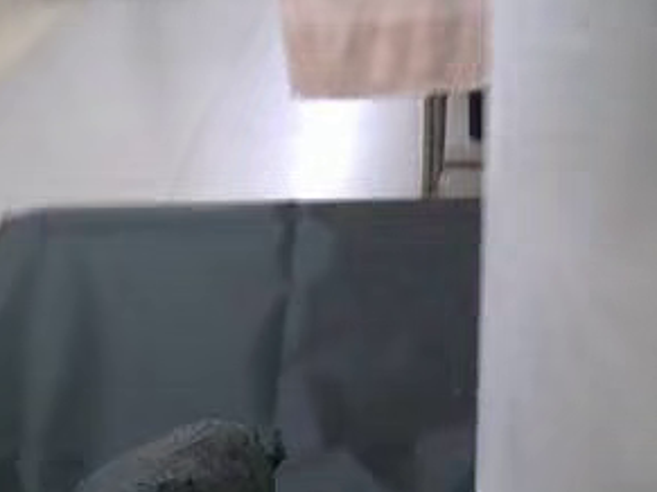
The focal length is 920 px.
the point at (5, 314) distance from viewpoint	16.8 inches.
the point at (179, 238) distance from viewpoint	18.1 inches.
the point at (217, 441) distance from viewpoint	3.6 inches.
